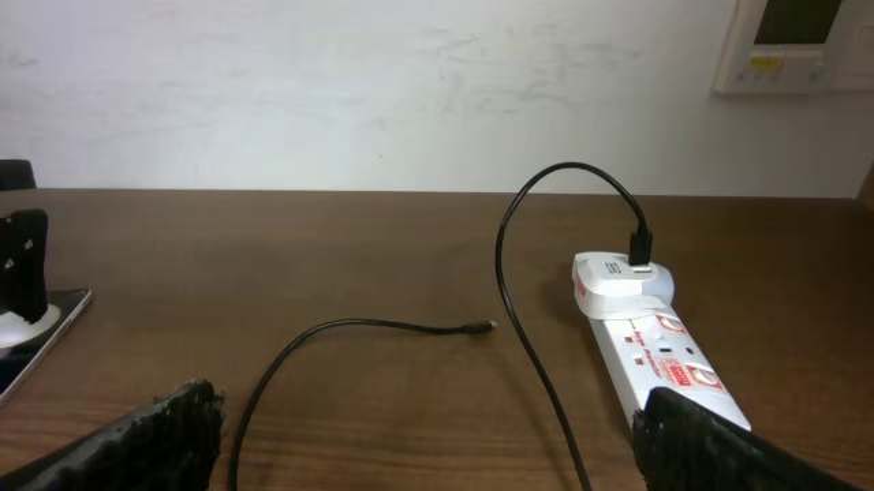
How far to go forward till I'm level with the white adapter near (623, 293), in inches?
The white adapter: 8.5 in.
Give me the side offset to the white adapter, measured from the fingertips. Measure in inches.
For the white adapter: 5.6 in right.
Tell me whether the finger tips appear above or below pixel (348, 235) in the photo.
In the photo, the finger tips are below pixel (348, 235).
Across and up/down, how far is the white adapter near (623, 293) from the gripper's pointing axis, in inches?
It's 5.6 in right and 4.0 in down in the gripper's frame.
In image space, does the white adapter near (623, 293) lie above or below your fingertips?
The white adapter near (623, 293) appears above the fingertips in the picture.
